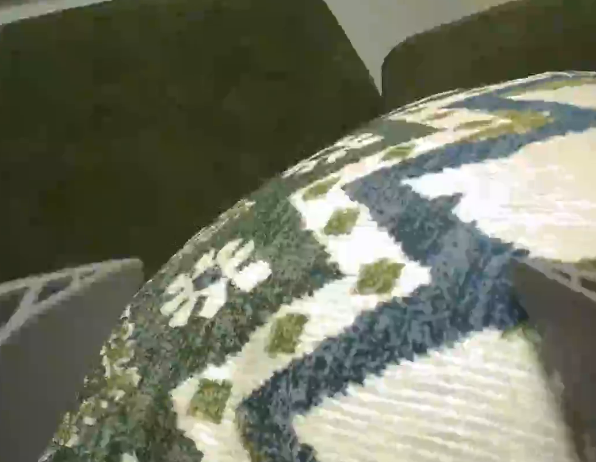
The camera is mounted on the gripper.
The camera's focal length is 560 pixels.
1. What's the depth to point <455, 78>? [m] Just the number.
0.614
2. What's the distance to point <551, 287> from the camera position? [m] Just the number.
0.098
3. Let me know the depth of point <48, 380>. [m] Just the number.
0.091
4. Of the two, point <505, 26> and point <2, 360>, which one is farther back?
point <505, 26>
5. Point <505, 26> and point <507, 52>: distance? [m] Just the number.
0.038
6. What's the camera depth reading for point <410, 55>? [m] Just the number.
0.685
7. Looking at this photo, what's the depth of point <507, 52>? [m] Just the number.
0.572
